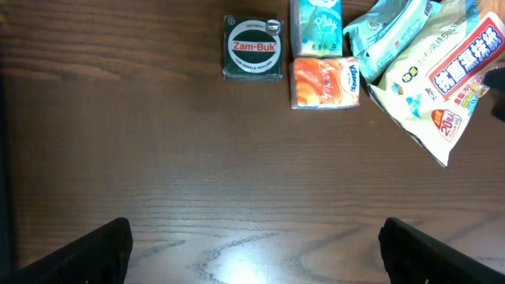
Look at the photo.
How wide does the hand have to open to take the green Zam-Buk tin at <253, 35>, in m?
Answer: Probably around 0.061 m.
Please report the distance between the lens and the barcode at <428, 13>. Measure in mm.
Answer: It's 279 mm away.
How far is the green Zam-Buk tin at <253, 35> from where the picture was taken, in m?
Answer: Roughly 0.269 m from the viewpoint.
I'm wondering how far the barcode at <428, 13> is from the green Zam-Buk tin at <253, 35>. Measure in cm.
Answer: It comes to 19.5 cm.
